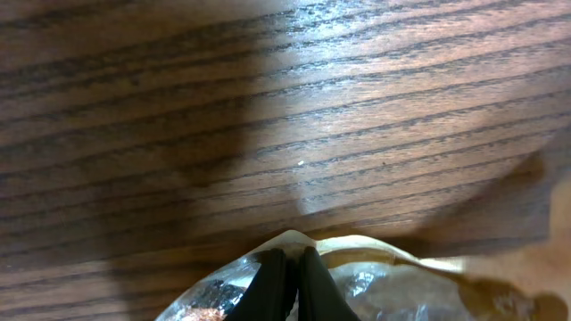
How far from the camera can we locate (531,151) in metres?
0.100

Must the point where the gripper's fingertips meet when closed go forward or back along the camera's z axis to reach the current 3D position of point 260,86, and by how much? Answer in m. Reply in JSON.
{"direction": "back", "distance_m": 0.019}

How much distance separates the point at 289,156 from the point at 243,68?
0.090 ft

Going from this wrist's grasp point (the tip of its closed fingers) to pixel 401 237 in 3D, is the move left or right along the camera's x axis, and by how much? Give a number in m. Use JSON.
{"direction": "right", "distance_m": 0.042}

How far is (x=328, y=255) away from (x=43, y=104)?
0.091 metres

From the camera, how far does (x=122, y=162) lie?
7.6cm

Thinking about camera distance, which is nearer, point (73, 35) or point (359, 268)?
point (73, 35)

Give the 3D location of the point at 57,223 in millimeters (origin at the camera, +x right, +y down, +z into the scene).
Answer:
(-63, 17, 79)

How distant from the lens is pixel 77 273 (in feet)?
0.280

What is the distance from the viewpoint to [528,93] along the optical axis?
91 mm

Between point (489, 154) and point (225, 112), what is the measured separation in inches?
3.46

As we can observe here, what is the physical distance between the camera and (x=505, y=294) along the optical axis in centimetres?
12.6

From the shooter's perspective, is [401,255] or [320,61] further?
[401,255]

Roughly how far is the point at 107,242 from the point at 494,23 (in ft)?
0.418

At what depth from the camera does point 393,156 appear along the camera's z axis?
9.1cm

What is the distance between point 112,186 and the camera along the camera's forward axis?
0.078 m

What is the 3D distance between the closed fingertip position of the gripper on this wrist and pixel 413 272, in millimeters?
52

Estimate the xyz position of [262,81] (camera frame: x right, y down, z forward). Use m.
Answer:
(-0.006, -0.021, 0.076)

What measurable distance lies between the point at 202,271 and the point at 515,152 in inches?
4.46

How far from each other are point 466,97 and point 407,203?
3.8 cm

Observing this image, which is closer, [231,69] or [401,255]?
[231,69]

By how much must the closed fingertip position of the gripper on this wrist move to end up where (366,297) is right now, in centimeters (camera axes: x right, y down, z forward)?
(3.1, 1.8, 1.4)

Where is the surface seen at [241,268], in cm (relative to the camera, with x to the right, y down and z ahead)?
(-1.5, 3.5, 9.4)

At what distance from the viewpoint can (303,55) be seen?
7.5 cm

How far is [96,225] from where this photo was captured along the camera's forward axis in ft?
0.266
